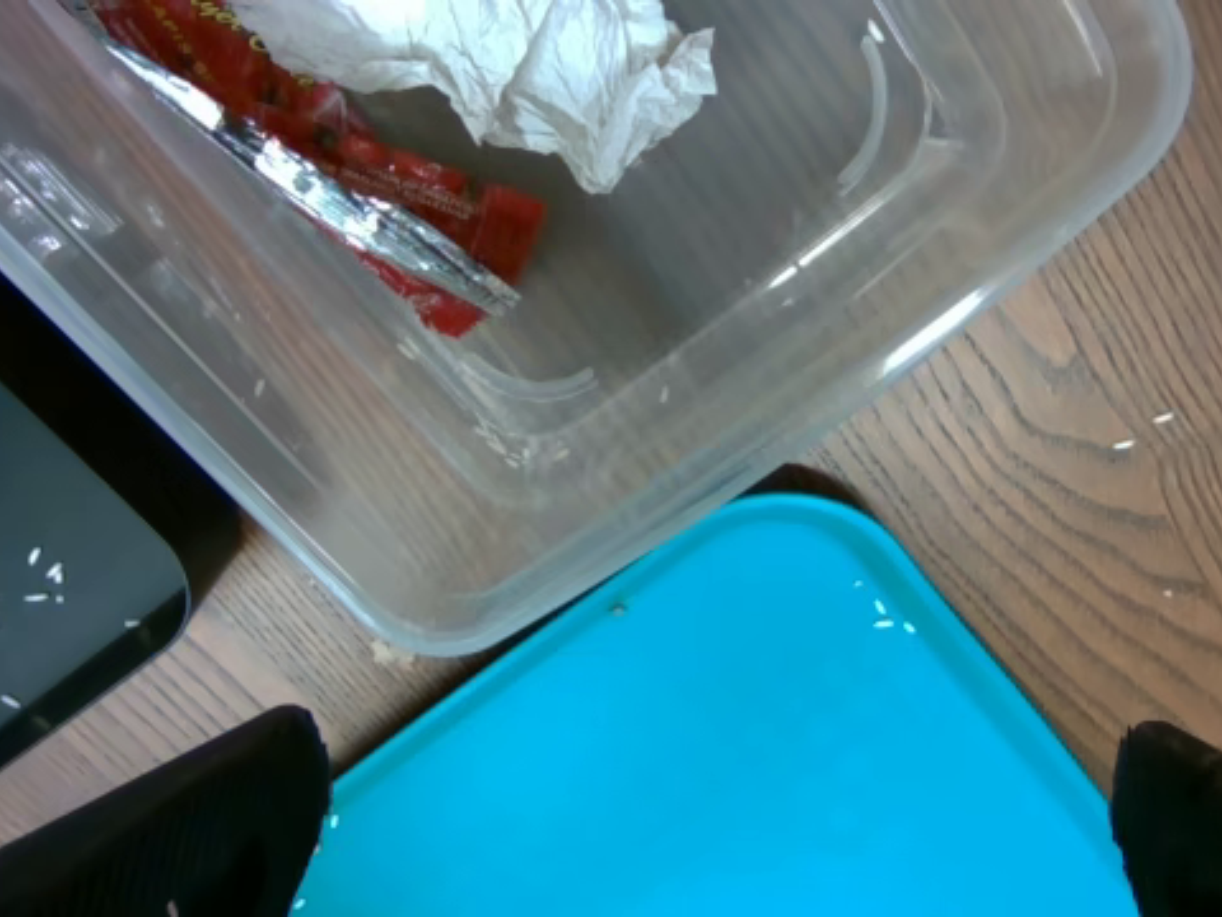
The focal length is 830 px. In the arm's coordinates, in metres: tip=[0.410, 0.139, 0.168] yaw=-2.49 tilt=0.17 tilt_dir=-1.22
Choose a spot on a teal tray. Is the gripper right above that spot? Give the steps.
Teal tray: at (757, 747)
Spot straight below the gripper: (695, 407)
Error right in the picture: about 0.023 m
Error up in the picture: about -0.125 m
Picture right, in the arm's axes = (cos(yaw), sin(yaw)) = (cos(-2.49), sin(-2.49)) = (-0.795, -0.606)
Picture up, in the arm's axes = (-sin(yaw), cos(yaw)) = (0.606, -0.795)
Move = error right * picture right + error up * picture up = 0.023 * (-0.795, -0.606) + (-0.125) * (0.606, -0.795) = (-0.094, 0.085) m
Target = tip + move = (0.410, 0.139) + (-0.094, 0.085) = (0.316, 0.224) m
Length of the move = sqrt((-0.094)^2 + 0.085^2) = 0.127 m
Lined up (within 0.02 m)? 0.127 >= 0.02, so no
